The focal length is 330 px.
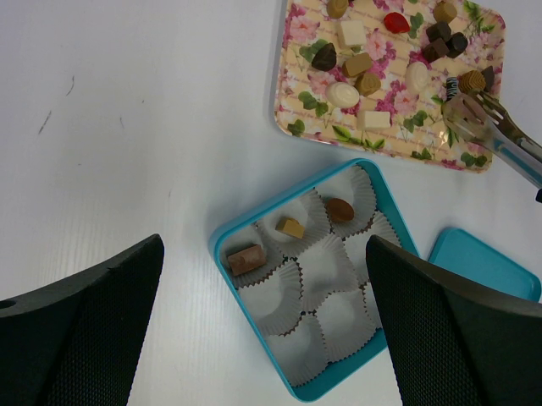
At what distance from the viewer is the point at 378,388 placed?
393 millimetres

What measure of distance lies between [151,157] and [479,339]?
308mm

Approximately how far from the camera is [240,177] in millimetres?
347

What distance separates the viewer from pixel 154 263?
5.48 inches

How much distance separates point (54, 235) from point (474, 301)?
33.1 centimetres

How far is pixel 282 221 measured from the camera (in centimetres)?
34.9

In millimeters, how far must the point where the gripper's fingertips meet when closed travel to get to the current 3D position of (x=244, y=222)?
158

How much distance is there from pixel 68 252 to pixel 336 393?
1.059ft

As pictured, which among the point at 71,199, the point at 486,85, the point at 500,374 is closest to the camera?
the point at 500,374

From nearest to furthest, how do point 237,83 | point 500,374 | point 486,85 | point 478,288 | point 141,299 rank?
point 500,374 → point 478,288 → point 141,299 → point 237,83 → point 486,85

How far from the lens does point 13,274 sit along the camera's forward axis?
291mm

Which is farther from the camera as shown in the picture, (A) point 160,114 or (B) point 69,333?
(A) point 160,114

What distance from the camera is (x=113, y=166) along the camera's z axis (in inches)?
12.34

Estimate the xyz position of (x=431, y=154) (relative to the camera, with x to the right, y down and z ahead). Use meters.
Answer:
(0.198, -0.063, 0.410)

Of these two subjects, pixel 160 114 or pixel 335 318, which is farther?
pixel 335 318

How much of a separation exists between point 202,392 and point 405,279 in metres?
0.304

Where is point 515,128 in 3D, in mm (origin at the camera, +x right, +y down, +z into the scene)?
(256, -81, 346)

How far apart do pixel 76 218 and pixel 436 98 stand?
42.5 cm

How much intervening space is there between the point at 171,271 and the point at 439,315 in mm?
282

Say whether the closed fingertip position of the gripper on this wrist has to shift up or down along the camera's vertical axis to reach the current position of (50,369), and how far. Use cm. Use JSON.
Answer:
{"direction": "down", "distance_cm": 1.8}

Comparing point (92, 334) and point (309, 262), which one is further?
point (309, 262)

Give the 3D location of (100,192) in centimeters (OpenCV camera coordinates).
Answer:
(-16.1, -1.2, 31.0)

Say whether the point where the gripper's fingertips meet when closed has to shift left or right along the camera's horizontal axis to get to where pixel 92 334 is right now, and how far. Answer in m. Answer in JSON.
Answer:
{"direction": "left", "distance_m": 0.046}

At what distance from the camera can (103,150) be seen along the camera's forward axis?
31.1cm

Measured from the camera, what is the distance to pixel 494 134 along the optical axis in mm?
355

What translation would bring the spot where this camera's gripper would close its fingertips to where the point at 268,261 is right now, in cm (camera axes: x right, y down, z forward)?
(0.0, 3.9, 18.7)

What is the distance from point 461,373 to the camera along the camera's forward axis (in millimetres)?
79
